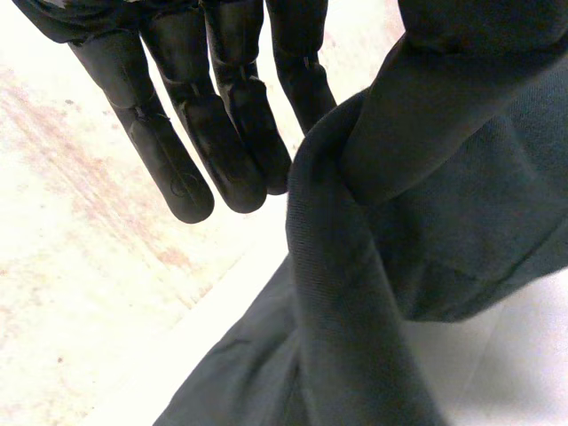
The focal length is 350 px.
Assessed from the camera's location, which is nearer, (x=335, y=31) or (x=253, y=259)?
(x=253, y=259)

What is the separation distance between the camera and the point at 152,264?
64.8 cm

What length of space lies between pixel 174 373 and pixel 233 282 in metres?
0.194

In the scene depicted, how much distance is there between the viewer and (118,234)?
0.622 meters

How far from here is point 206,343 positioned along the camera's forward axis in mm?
512

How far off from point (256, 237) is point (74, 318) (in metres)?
0.368

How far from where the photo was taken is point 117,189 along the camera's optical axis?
0.627 meters

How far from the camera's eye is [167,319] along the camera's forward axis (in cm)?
65.4

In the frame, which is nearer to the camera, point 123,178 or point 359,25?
point 123,178

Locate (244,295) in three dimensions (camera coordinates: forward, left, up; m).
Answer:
(0.569, 0.066, -0.129)

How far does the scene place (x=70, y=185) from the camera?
589 millimetres

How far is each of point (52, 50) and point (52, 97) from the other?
82mm

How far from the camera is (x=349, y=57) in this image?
3.128 ft

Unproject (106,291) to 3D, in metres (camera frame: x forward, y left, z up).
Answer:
(0.605, 0.311, -0.132)

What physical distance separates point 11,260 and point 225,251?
358 millimetres

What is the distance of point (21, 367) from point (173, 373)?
250 mm

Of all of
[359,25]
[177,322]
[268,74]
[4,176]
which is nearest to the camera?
[4,176]

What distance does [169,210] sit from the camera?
0.671 m

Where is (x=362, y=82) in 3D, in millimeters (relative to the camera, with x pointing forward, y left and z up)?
(972, -217, 373)

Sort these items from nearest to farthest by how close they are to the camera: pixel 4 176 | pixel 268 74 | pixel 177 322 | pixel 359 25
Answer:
pixel 4 176 → pixel 177 322 → pixel 268 74 → pixel 359 25

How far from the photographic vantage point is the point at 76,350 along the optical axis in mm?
575

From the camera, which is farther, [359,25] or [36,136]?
[359,25]

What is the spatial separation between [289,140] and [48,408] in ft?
2.241
